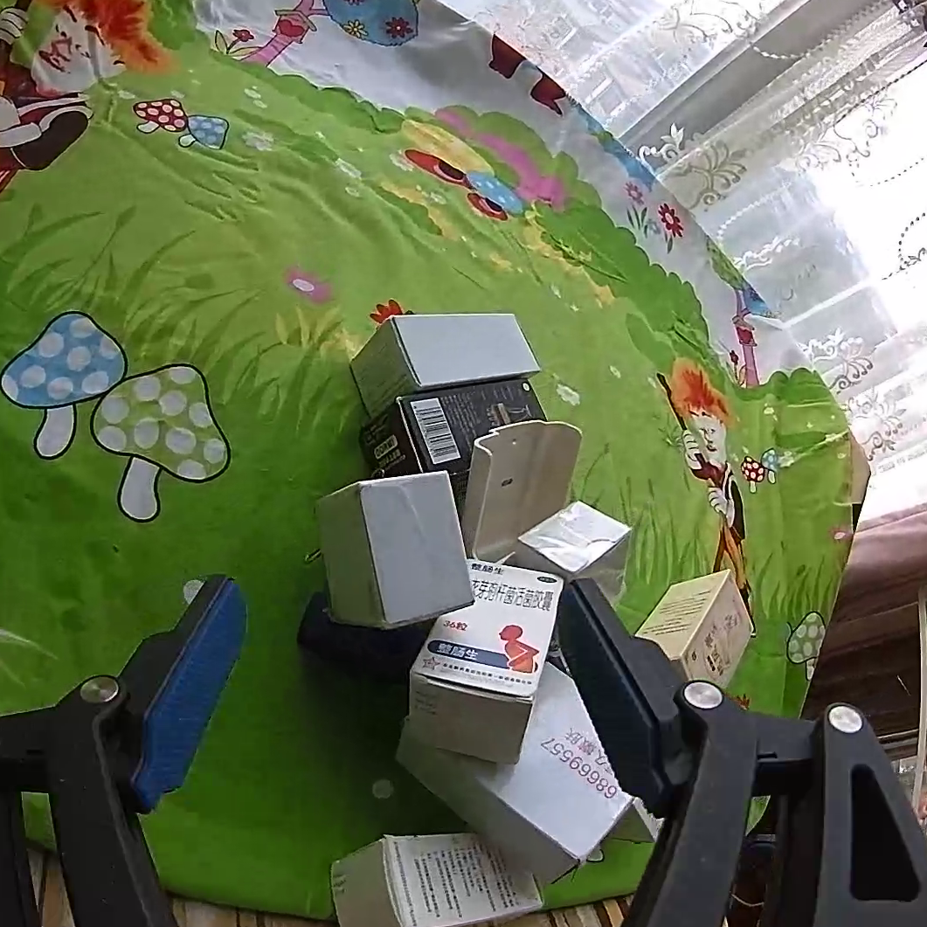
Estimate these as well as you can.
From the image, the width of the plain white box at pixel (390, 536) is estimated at 4.5 cm.
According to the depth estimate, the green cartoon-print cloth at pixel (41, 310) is 18.9 cm from the camera.
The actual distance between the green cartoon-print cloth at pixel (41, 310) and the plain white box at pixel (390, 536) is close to 17.5 cm.
